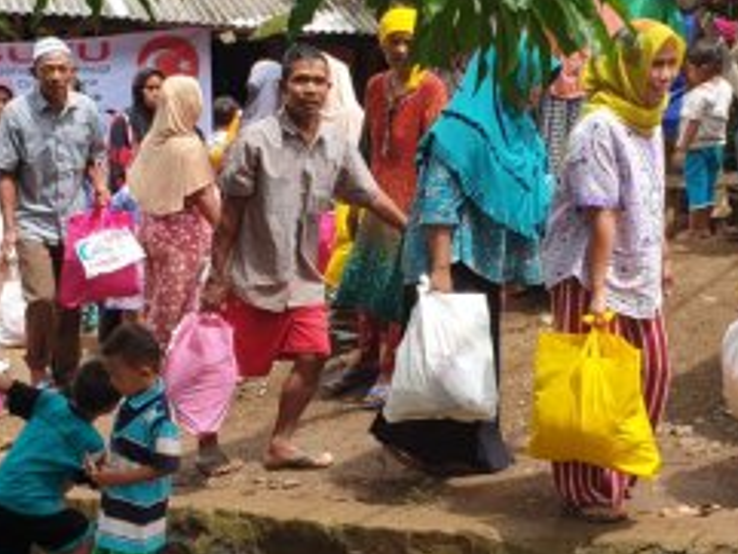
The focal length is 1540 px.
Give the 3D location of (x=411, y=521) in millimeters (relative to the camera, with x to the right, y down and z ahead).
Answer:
(135, 766, 4839)

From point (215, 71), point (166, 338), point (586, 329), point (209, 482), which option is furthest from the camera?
point (215, 71)

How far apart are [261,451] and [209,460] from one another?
0.29 m

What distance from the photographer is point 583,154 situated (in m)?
4.49

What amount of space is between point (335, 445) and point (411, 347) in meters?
1.31

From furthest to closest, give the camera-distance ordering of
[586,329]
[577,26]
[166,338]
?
[166,338], [586,329], [577,26]

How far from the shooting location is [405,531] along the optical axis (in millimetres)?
4789

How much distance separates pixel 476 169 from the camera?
4.97 m

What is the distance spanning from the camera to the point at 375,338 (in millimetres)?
6577

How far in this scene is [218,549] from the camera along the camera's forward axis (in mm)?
5245

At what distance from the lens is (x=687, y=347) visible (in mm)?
6592

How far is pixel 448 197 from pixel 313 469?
1.21 meters

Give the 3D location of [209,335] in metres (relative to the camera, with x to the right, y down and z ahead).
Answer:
(-0.54, 0.20, 5.25)

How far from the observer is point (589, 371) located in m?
4.30

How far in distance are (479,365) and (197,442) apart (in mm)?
1587

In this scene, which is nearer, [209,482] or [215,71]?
[209,482]

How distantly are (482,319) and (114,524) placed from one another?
1331 mm

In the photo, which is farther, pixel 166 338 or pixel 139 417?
pixel 166 338

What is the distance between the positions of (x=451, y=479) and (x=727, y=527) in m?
1.08

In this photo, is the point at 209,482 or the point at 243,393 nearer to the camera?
the point at 209,482

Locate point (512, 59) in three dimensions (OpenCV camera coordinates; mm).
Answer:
(242, -366, 2582)

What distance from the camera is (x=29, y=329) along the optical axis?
272 inches

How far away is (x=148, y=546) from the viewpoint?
4859 millimetres
